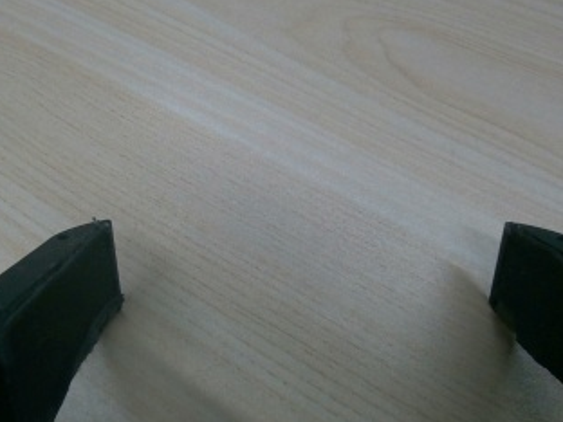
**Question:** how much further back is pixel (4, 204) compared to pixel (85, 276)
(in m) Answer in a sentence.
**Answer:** Relative to pixel (85, 276), pixel (4, 204) is further back by 0.038 meters.

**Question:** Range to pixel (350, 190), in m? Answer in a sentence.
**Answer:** By my estimate, pixel (350, 190) is 0.113 meters from the camera.

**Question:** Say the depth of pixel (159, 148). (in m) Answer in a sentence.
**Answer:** The camera sees pixel (159, 148) at a depth of 0.117 meters.

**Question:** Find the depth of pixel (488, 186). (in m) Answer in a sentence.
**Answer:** Pixel (488, 186) appears at a camera distance of 0.114 meters.

